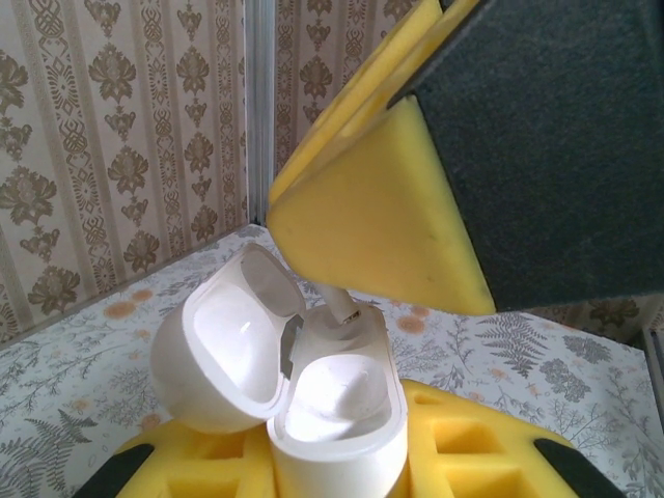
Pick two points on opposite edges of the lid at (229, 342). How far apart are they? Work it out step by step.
Physical span ≈ 2.1 cm
Edges: (187, 298), (283, 399)
Span in pixels = √((283 - 187)² + (399 - 298)²) = 139 px
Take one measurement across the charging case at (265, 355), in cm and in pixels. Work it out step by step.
Physical span ≈ 3.8 cm
Edges: (188, 298), (404, 459)
Span in pixels = √((404 - 188)² + (459 - 298)²) = 269 px
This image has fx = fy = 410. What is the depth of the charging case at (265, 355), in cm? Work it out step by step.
Depth = focal length · physical span / span in pixels = 410 · 3.8 / 269 = 5.8 cm
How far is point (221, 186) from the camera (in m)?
0.79
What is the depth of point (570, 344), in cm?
56.9
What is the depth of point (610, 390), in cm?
49.6
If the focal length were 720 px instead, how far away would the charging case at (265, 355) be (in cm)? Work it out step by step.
Depth = focal length · physical span / span in pixels = 720 · 3.8 / 269 = 10.2 cm
